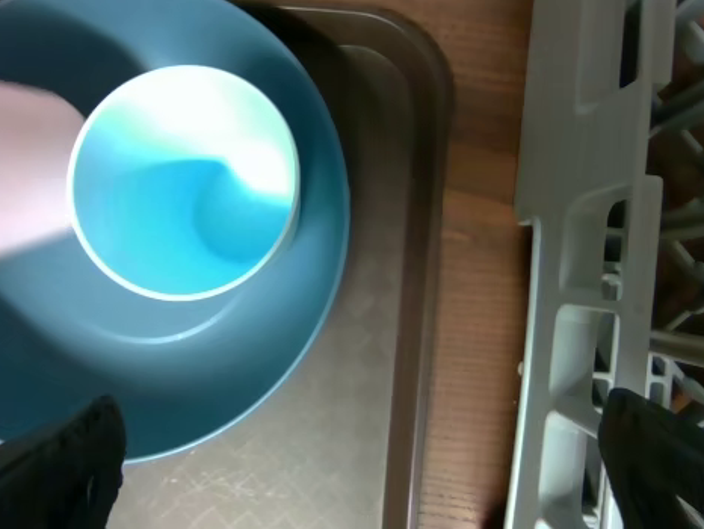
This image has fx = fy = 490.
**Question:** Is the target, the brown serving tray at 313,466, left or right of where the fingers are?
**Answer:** left

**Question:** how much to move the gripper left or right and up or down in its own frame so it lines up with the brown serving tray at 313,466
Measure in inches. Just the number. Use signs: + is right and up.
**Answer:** -0.7, -4.7

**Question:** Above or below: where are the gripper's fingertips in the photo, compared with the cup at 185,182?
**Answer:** below

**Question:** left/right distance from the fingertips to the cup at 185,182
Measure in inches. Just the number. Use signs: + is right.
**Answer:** -3.0

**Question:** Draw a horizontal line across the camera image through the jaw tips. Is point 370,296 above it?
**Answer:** yes

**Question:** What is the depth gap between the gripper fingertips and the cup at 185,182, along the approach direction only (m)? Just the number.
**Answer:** 0.145

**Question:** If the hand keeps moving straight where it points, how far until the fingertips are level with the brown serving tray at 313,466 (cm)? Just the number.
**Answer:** 10.1

